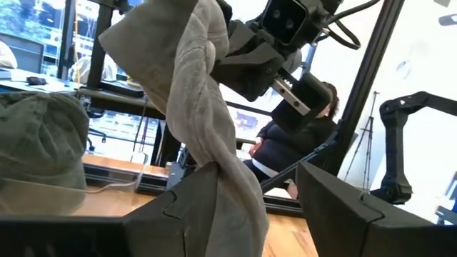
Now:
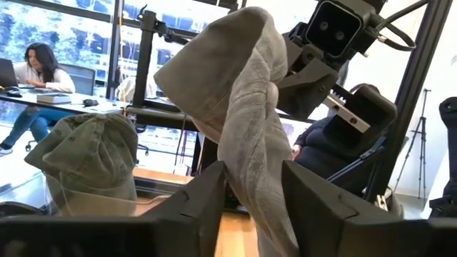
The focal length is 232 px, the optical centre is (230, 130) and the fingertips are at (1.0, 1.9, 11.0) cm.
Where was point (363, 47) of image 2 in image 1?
[310, 38]
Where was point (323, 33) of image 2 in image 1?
[276, 21]
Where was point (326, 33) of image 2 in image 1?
[278, 21]
